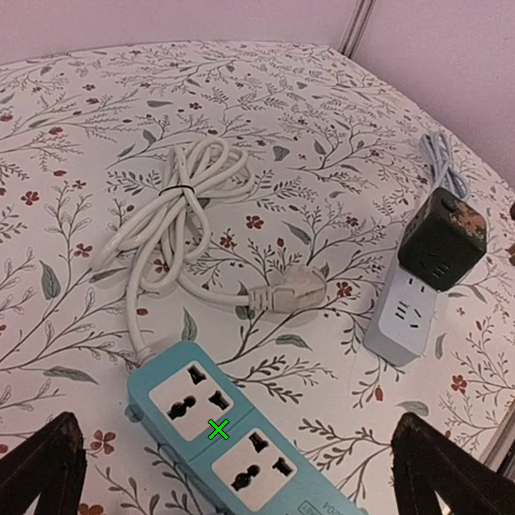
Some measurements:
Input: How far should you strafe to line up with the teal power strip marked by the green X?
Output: left: 1.0 cm
